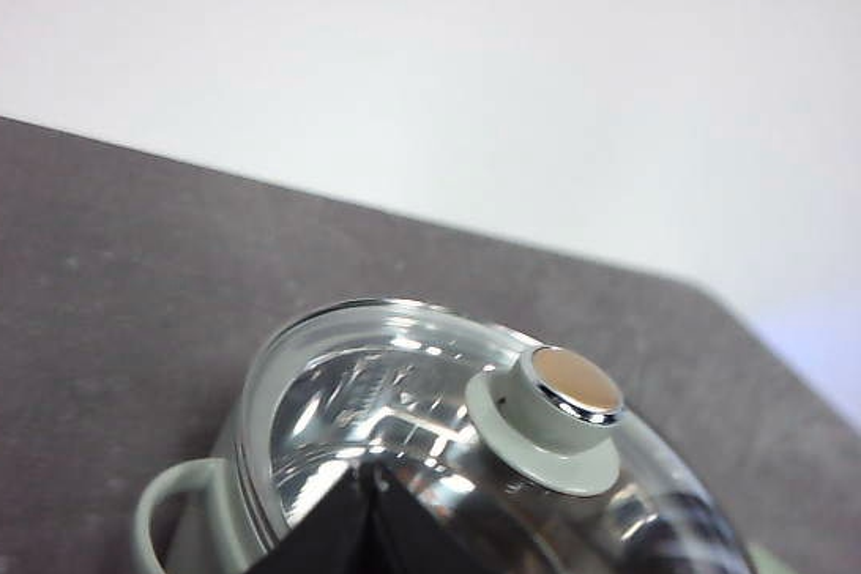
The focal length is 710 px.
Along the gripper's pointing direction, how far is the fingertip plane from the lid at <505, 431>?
Something like 138 mm.
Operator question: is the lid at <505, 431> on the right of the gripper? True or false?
true
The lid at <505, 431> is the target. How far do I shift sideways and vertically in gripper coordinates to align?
You'd move 54 mm to the right and 61 mm down.
